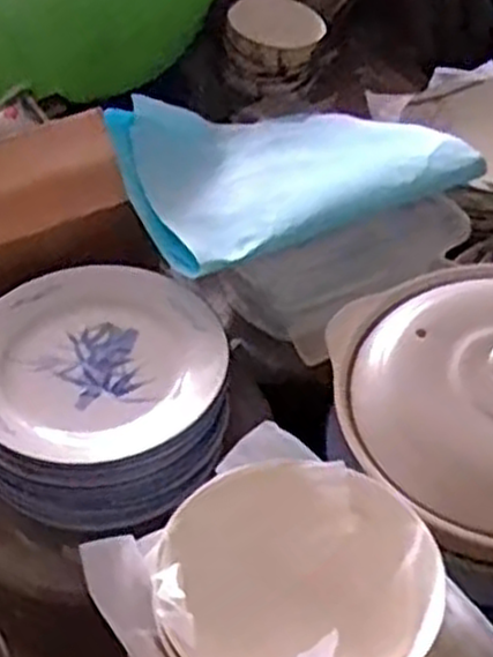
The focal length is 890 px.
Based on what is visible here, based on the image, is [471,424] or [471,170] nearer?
[471,424]

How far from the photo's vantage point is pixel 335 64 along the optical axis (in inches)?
50.51

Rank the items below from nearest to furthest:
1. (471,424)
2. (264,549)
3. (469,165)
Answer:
(264,549) → (471,424) → (469,165)

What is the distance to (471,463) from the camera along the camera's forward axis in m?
0.59

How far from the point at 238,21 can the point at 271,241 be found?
50.0 centimetres

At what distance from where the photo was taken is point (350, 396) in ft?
2.09

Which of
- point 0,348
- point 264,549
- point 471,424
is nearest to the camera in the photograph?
point 264,549

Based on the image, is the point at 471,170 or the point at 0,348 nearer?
the point at 0,348

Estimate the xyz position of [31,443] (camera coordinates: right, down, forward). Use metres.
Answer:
(-0.148, 0.080, 0.594)

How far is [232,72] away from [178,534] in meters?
0.71

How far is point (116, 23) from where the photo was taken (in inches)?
45.43

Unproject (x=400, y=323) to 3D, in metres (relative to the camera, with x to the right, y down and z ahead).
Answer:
(0.110, -0.002, 0.659)

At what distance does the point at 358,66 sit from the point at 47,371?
0.81 m

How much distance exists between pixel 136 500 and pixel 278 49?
637mm

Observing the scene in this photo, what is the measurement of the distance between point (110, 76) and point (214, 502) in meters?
0.81

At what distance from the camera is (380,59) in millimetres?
1316

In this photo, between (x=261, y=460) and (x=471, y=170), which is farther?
(x=471, y=170)

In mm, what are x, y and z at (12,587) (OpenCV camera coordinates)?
(-186, 206, 680)

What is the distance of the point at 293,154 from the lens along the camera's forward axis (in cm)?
80.9

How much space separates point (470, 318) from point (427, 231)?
185 mm

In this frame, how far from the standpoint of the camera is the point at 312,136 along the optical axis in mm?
839

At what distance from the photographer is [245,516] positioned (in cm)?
52.1

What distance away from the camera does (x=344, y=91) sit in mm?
1293
